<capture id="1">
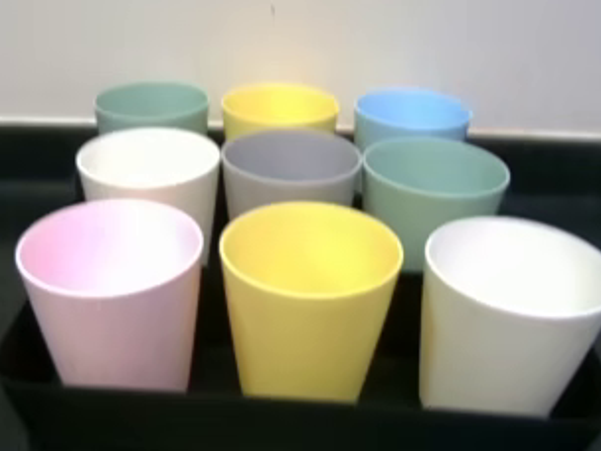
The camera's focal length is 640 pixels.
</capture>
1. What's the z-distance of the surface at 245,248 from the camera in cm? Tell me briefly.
It's 28 cm away.
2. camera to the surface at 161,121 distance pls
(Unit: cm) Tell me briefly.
41 cm from the camera.
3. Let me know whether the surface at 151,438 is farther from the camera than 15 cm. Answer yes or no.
Yes
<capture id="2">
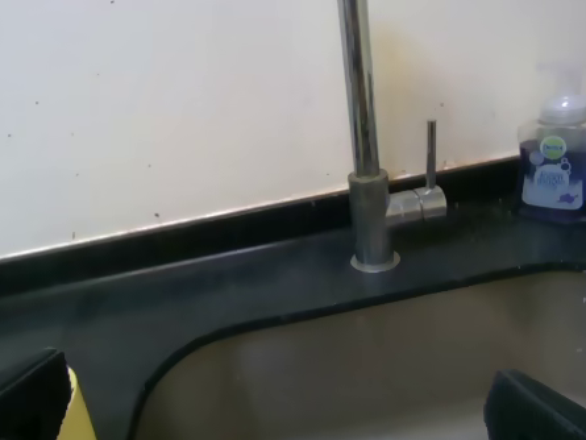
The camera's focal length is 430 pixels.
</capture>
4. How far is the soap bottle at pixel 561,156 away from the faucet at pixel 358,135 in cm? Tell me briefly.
The distance is about 21 cm.
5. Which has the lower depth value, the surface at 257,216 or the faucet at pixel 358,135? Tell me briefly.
Should be the faucet at pixel 358,135.
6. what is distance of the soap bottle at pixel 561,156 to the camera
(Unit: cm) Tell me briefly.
About 43 cm from the camera.
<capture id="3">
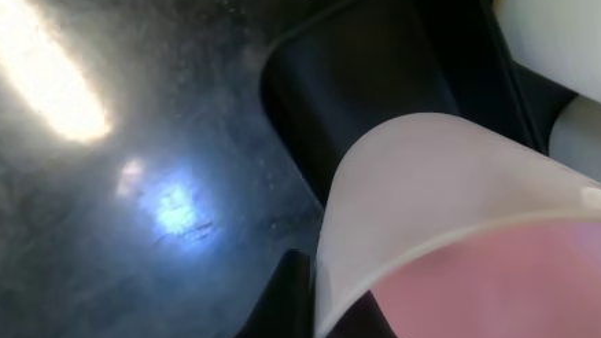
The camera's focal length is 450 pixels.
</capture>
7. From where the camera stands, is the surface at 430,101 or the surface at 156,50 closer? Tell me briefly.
The surface at 156,50 is closest.
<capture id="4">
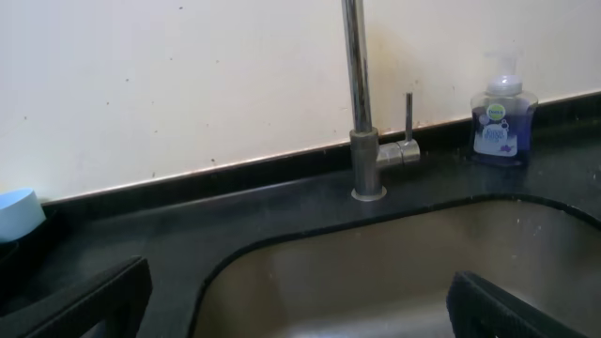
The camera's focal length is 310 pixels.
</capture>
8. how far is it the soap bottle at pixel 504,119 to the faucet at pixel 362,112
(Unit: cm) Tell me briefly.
Roughly 21 cm in a straight line.
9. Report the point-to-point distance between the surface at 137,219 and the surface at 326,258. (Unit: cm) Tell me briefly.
Around 32 cm.
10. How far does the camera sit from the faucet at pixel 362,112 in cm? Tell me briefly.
Roughly 38 cm from the viewpoint.
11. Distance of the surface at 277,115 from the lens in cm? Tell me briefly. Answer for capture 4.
Approximately 48 cm.
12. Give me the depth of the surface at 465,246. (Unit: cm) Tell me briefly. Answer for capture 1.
29 cm, roughly.
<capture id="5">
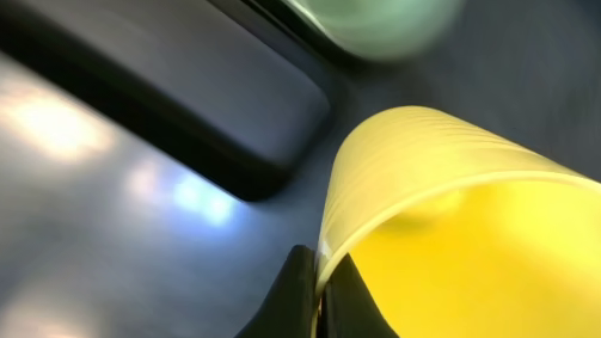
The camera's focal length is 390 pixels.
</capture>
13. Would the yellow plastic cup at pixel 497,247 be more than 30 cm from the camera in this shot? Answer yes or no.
No
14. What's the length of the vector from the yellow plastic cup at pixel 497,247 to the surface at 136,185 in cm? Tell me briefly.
It comes to 20 cm.
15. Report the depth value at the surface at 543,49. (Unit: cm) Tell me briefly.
27 cm, roughly.
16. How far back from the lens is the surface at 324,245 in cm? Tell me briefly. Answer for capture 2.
It's about 48 cm away.
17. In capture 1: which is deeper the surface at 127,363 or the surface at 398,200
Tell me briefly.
The surface at 398,200 is deeper.
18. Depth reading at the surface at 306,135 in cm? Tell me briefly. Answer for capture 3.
Estimated at 21 cm.
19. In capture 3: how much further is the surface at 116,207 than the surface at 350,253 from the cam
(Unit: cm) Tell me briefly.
About 12 cm.
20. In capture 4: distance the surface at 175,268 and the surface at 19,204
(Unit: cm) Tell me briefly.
roughly 26 cm
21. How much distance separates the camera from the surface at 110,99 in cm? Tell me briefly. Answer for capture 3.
The surface at 110,99 sits about 19 cm away.
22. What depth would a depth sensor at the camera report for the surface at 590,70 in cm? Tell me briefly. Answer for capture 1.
Maybe 48 cm.
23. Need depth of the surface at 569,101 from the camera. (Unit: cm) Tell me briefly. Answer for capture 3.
Around 22 cm.
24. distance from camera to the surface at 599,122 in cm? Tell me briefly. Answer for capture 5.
30 cm or so.
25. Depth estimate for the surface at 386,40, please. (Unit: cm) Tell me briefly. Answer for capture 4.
About 45 cm.
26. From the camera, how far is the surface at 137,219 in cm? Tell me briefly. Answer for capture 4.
50 cm.
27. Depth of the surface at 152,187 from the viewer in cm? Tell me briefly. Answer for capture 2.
48 cm or so.
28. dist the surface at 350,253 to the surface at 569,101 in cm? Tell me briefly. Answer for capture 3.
Roughly 20 cm in a straight line.
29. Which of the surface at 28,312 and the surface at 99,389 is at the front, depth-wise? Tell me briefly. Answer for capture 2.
That would be the surface at 99,389.
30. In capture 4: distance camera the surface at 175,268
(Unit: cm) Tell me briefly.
About 37 cm.
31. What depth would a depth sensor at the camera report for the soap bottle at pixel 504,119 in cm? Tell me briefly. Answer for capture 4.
Around 42 cm.
